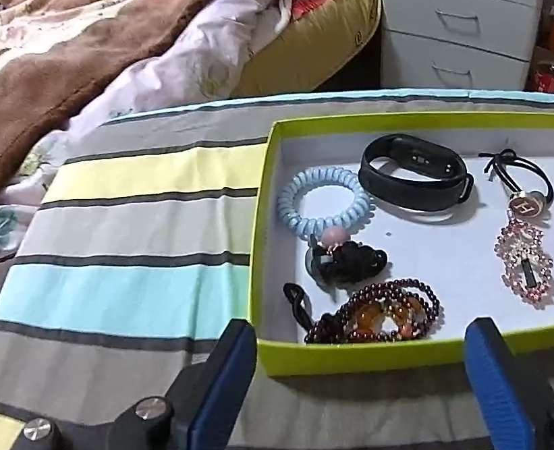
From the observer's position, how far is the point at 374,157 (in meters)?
0.25

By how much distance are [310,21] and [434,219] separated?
0.70 metres

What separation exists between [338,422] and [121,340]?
4.60 inches

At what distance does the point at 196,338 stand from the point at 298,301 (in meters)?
0.05

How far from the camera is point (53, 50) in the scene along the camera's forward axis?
2.208ft

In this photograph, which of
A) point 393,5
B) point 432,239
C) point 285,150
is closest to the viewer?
point 432,239

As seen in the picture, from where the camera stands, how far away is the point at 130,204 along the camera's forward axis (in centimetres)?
27.1

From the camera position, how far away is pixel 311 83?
840 millimetres

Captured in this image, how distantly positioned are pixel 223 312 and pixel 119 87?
1.348 ft

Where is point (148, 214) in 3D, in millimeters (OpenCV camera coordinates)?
(-84, -6, 261)

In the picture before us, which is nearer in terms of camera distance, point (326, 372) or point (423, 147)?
point (326, 372)

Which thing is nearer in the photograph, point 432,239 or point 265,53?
point 432,239

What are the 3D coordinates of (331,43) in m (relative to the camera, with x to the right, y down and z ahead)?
(0.107, -0.393, 0.835)

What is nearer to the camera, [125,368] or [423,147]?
[125,368]

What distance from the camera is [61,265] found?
0.799ft

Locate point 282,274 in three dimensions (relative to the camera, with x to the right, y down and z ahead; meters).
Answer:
(0.002, 0.025, 0.210)

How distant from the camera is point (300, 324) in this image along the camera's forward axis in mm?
190

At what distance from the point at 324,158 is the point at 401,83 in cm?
88.0

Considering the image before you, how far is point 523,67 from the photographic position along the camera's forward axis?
2.608 feet

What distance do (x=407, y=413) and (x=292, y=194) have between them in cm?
14.0

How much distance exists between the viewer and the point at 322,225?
220mm

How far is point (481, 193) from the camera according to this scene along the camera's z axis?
22.8 centimetres

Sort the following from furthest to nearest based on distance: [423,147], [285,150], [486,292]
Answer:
[285,150] > [423,147] > [486,292]
